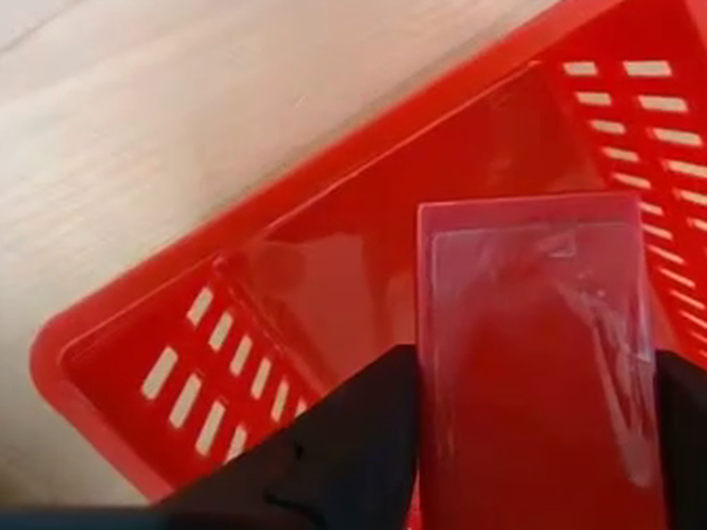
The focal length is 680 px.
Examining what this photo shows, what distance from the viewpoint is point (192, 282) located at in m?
0.140

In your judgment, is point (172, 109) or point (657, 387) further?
point (172, 109)

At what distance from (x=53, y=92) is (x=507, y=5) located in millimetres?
96

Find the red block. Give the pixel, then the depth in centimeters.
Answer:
[539,378], 8.8 centimeters

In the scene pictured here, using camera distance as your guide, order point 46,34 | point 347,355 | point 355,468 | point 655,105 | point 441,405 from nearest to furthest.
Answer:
point 355,468 → point 441,405 → point 655,105 → point 46,34 → point 347,355

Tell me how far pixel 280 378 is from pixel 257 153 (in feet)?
0.168

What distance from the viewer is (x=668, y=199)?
130mm

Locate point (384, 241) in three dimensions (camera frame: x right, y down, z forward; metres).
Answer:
(0.008, -0.006, 0.159)

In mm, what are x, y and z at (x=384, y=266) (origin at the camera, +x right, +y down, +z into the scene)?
(8, 0, 161)

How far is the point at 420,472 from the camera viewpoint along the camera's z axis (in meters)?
0.092

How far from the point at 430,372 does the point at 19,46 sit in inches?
4.24

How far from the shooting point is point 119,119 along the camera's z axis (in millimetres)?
149

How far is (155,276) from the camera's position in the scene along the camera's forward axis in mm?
101

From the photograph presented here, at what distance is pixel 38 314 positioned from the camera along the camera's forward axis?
16.3 cm

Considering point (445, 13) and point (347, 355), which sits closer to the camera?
point (445, 13)

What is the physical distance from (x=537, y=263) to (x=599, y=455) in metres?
0.027

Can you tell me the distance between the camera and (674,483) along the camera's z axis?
0.084 meters

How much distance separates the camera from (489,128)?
5.94 inches
